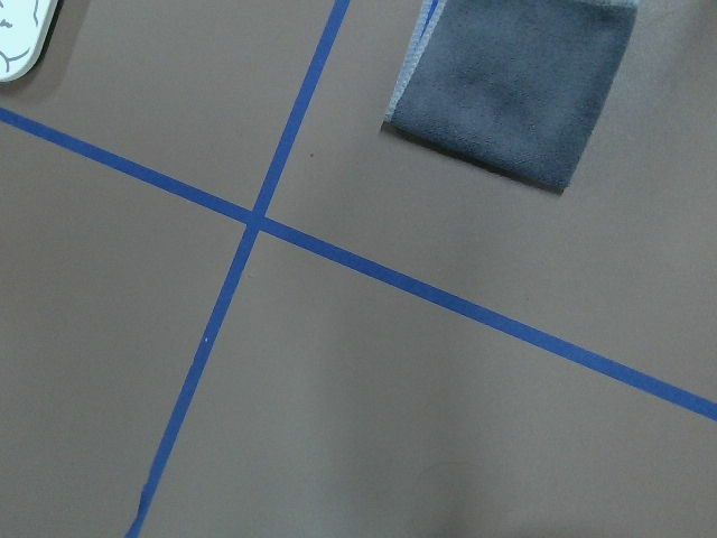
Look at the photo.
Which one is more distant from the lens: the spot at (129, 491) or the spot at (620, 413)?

The spot at (129, 491).

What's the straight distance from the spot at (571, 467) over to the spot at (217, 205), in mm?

295 mm.

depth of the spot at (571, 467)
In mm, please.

329 mm.

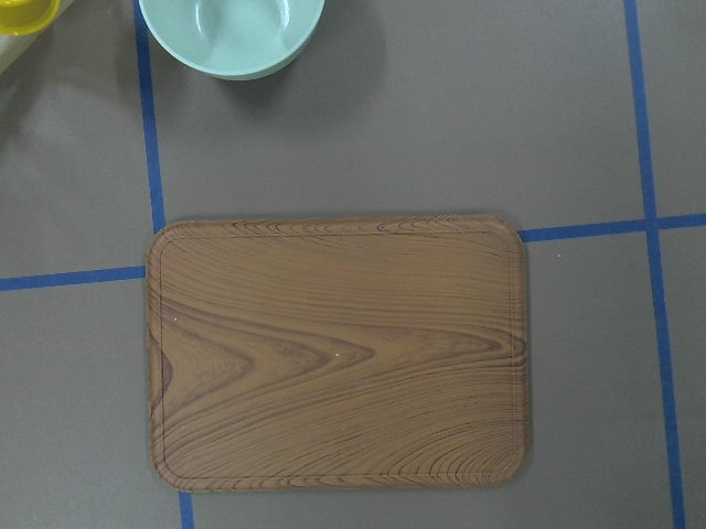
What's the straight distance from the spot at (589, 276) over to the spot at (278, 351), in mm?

260 mm.

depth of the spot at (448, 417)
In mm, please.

414 mm.

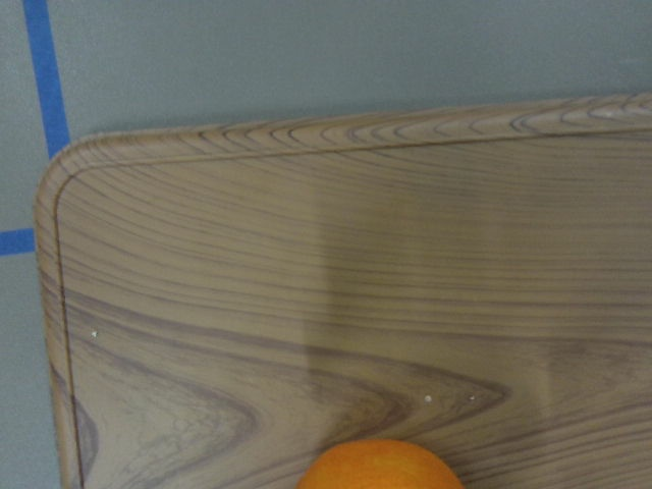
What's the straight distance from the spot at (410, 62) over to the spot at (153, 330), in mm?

145 mm.

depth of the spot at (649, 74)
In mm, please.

177 mm.

